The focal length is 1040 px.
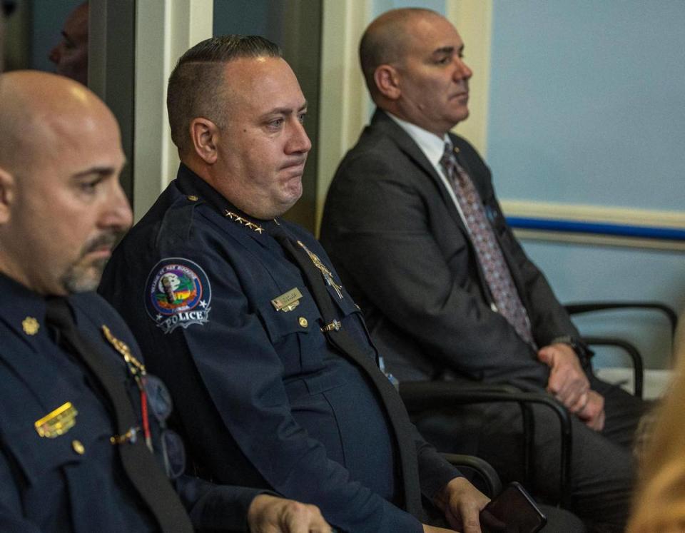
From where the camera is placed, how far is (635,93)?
362 centimetres

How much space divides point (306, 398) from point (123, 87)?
2.74 ft

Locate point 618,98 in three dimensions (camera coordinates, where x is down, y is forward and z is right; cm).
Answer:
(-58, 363, 96)

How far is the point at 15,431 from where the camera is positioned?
1281 mm

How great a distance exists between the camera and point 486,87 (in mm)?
3719

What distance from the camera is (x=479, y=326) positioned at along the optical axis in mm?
2652

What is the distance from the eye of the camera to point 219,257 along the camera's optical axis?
1.82 m

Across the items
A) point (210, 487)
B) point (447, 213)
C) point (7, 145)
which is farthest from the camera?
point (447, 213)

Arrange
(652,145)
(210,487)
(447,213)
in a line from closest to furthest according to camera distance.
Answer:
1. (210,487)
2. (447,213)
3. (652,145)

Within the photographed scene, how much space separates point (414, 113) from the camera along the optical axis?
117 inches

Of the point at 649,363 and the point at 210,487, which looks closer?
the point at 210,487

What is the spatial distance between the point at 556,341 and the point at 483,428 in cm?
52

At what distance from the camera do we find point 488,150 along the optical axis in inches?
148

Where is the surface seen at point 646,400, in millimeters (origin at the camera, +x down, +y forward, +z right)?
(413, 3209, 935)

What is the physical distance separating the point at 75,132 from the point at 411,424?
1.00 metres

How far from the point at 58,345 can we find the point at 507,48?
2.68 meters

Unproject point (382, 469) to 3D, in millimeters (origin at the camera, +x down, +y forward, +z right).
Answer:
(374, 1923, 73)

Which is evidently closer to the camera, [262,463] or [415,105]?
[262,463]

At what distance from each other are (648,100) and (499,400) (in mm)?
1715

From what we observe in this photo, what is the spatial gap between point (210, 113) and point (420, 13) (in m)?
1.29

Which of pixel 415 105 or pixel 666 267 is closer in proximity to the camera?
pixel 415 105

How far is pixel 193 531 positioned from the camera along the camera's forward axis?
1.47m

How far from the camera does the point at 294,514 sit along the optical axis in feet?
5.10
